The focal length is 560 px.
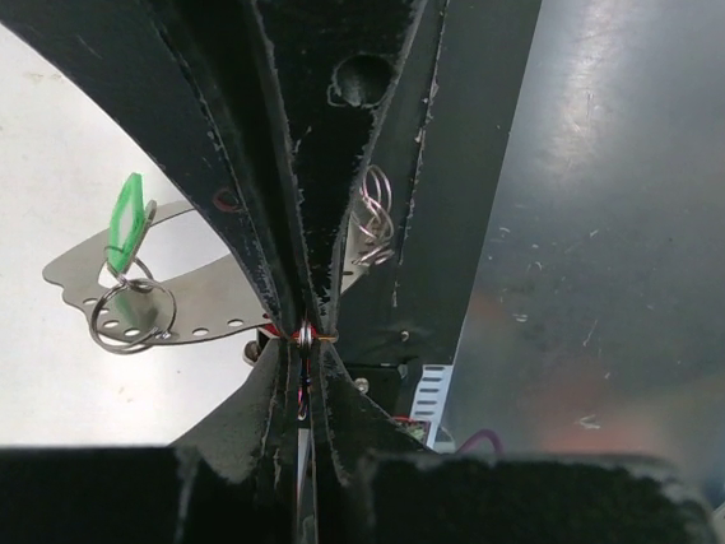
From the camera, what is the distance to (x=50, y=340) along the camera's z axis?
0.411m

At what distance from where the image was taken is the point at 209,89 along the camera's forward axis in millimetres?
66

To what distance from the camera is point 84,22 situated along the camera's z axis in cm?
5.9

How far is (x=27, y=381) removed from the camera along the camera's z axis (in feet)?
1.367

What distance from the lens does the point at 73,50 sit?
63mm

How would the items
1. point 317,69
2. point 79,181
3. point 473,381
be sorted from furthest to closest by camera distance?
point 473,381, point 79,181, point 317,69

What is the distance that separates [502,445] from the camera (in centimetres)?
53.8

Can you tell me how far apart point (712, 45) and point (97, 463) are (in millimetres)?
535

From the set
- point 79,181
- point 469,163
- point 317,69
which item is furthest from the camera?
point 469,163

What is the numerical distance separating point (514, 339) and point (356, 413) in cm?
43.4

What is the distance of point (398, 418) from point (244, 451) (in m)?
0.416

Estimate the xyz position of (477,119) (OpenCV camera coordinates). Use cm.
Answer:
(8.5, -11.4, 42.6)

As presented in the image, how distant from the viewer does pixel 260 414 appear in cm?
8.9

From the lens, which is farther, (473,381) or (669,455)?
(669,455)

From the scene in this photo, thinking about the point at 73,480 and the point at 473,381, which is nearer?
the point at 73,480

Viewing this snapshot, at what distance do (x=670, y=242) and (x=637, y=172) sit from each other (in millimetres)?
77

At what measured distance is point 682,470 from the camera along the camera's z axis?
23.35 inches

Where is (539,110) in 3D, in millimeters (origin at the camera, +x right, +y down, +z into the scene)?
(134, -123, 436)

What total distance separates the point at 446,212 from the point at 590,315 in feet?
0.570

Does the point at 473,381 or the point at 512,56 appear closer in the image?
the point at 512,56

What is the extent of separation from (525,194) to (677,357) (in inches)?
9.32

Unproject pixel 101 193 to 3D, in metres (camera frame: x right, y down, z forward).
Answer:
(-0.190, -0.057, 0.387)

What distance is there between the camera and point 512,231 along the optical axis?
46.8cm
